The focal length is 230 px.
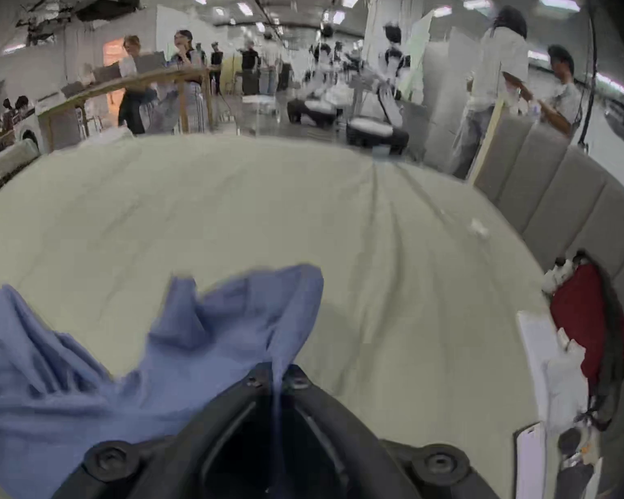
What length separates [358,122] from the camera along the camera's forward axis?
2.317m

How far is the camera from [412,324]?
243 millimetres

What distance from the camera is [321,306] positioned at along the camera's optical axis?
24.0 cm

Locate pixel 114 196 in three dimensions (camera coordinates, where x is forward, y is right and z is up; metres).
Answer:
(0.327, -0.374, 0.112)

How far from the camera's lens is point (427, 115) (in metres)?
2.322

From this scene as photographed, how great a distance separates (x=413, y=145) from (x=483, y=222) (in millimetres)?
2708

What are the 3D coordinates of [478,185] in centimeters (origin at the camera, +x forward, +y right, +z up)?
(73.6, 65.1, 25.5)

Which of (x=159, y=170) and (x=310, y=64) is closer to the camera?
(x=159, y=170)

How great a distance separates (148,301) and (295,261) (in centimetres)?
17.8

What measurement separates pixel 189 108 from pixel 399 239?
241.7cm

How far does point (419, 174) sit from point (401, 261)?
485 mm

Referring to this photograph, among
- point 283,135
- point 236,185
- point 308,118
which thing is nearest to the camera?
point 236,185

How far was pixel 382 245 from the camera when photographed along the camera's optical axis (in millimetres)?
342

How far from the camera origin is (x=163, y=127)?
166.1 centimetres

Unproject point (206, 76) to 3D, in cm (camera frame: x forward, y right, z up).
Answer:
(139.8, -78.5, 142.0)

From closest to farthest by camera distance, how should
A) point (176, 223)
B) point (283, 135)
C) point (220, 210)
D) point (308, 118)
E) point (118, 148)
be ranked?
point (176, 223)
point (220, 210)
point (118, 148)
point (283, 135)
point (308, 118)

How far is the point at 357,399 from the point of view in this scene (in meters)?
0.172

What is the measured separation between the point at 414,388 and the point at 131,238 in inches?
15.43

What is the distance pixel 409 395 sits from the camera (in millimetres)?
180

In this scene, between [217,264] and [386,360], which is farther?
[217,264]

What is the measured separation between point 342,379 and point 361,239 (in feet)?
0.684

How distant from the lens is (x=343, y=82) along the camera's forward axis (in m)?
2.986
